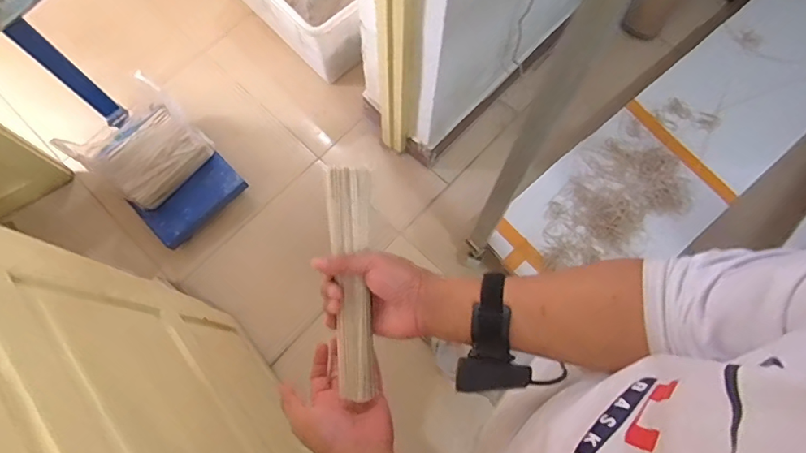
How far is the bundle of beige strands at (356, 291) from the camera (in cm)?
52.5
